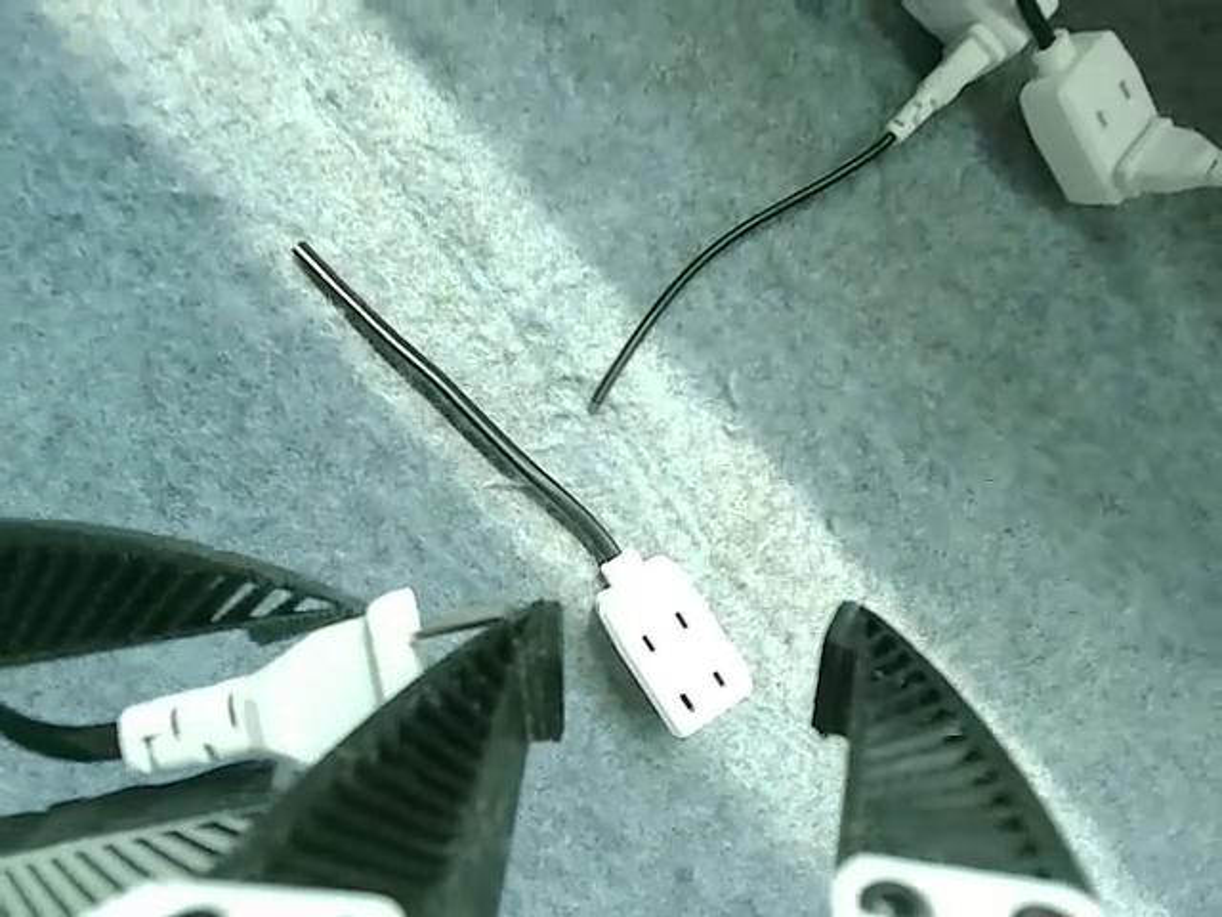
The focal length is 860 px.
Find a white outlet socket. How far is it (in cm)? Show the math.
Pixel: (671, 654)
Endpoints: (617, 556), (718, 715)
Size in pixels = √((718 − 617)² + (715 − 556)²) = 188 px
Actual size ≈ 5.6 cm
Depth = focal length × actual size ÷ size in pixels = 860 × 5.6 ÷ 188 = 25.6 cm
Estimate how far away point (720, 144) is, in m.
0.263
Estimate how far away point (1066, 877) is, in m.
0.074
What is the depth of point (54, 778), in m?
0.243
